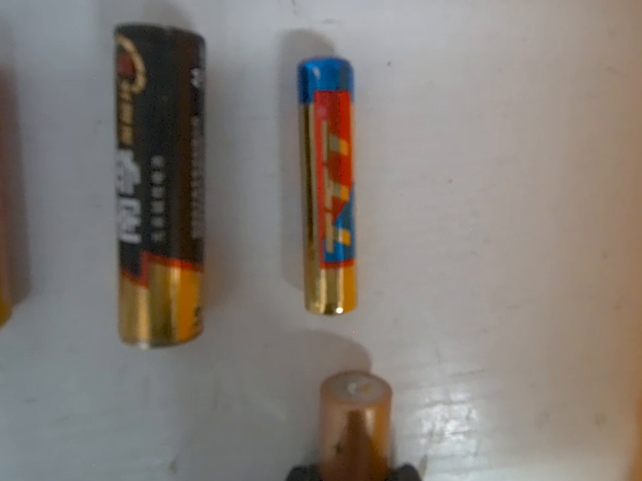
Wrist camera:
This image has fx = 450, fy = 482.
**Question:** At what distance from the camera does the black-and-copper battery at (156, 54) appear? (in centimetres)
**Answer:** 6.7 centimetres.

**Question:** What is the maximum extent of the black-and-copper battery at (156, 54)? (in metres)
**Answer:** 0.047 metres.

